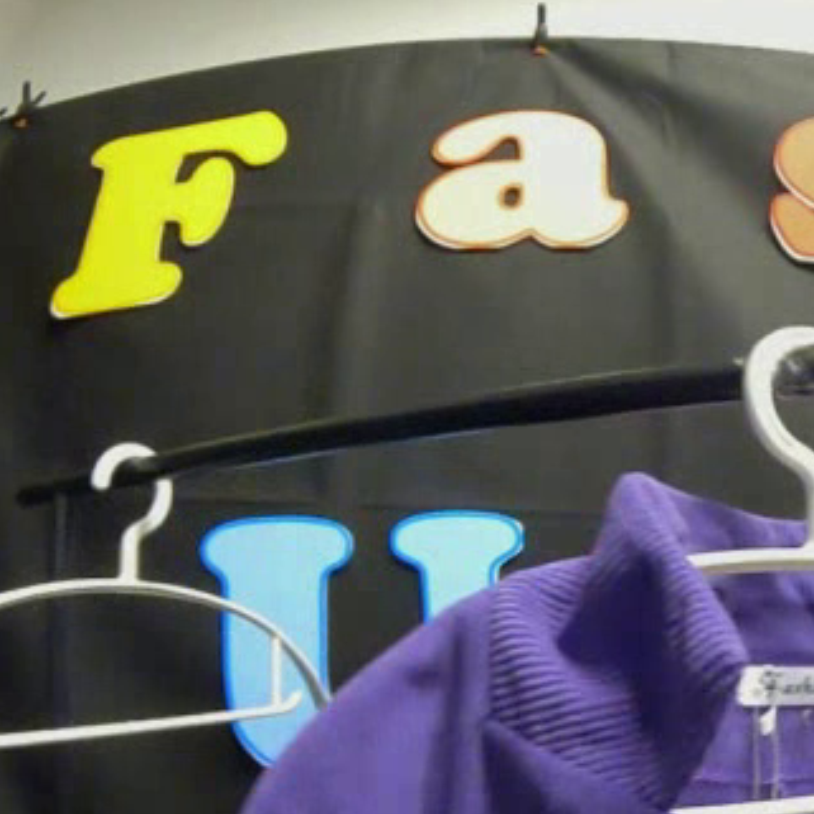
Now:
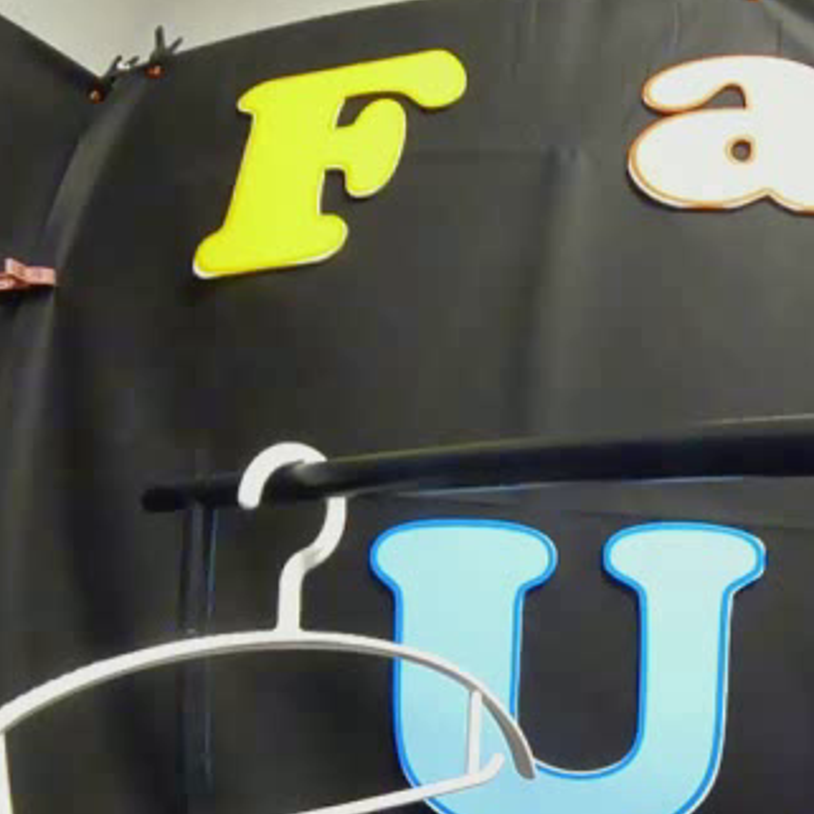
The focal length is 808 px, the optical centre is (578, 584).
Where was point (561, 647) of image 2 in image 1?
[359, 621]
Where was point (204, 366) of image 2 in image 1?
[59, 394]
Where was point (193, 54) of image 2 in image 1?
[55, 108]
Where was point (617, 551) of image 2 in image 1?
[402, 536]
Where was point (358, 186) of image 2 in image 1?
[191, 236]
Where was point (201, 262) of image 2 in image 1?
[57, 304]
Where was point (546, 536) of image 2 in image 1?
[344, 526]
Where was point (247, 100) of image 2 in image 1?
[100, 155]
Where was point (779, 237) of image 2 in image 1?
[540, 270]
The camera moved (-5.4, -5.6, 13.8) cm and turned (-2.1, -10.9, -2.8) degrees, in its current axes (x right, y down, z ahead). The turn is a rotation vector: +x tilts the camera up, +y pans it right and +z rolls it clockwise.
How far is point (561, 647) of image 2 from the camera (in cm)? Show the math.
In image 1: (359, 621)
Lens distortion: too large to triangulate
Depth by eye: about 66.0 cm
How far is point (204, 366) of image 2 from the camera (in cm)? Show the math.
In image 1: (59, 394)
Lens distortion: too large to triangulate
Depth by eye: about 74.2 cm
